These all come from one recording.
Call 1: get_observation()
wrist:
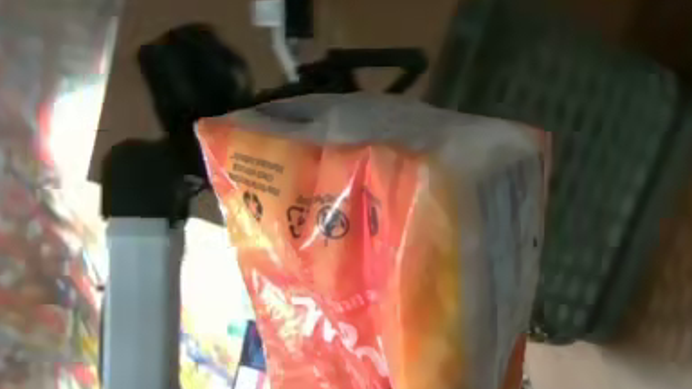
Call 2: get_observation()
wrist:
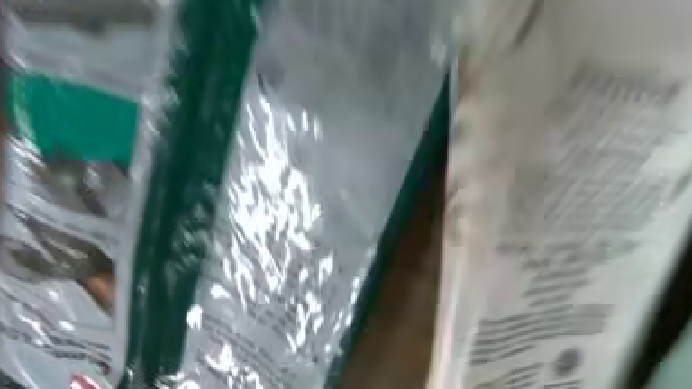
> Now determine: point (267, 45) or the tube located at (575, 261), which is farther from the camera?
Point (267, 45)
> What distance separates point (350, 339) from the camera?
About 17.8 cm
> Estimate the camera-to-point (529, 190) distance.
About 10.6 cm
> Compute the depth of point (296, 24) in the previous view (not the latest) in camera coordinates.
About 49.8 cm
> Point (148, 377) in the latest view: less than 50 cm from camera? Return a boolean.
True
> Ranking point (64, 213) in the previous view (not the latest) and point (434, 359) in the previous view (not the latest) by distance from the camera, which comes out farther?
Point (64, 213) in the previous view (not the latest)
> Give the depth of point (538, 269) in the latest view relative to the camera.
About 11.3 cm
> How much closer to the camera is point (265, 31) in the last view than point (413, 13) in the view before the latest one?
79.3 cm
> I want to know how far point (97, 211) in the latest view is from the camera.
About 18.3 cm
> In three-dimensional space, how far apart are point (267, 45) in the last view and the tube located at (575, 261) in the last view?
About 9.2 cm
